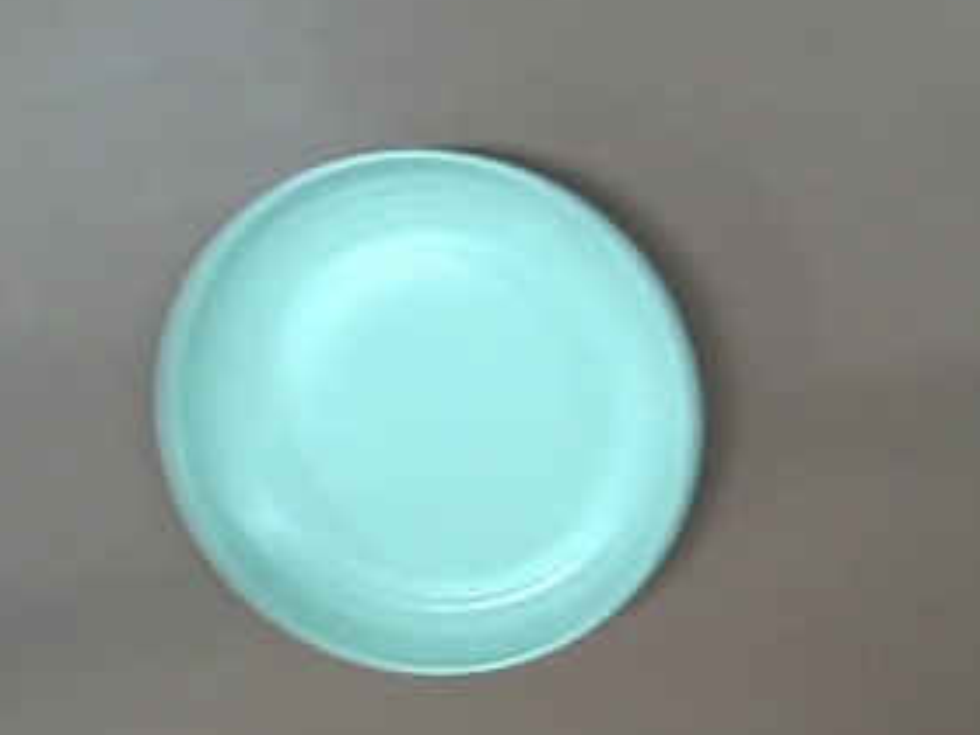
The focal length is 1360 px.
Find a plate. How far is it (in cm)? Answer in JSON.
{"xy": [428, 400], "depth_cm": 51.9}
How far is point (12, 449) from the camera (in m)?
0.55
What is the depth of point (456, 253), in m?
0.50
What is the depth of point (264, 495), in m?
0.53
